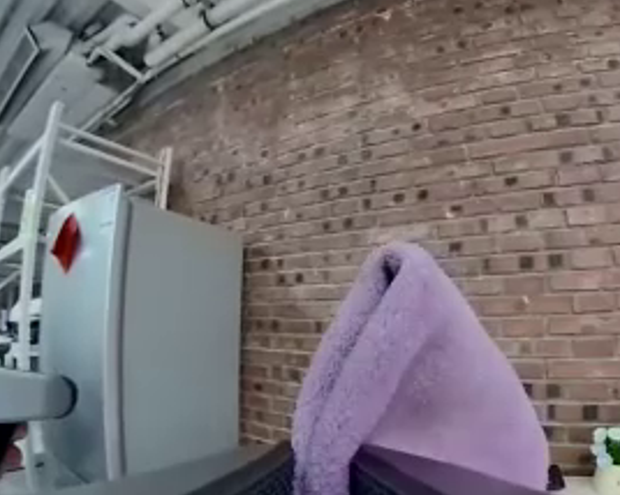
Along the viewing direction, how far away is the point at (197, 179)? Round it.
approx. 166 cm

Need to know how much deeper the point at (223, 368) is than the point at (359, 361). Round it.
approx. 108 cm

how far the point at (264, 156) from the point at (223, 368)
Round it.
approx. 87 cm

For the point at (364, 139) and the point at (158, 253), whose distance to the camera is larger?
the point at (364, 139)

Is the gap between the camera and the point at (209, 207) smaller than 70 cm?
no

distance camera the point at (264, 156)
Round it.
approx. 145 cm

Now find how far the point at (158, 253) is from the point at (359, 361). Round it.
approx. 101 cm

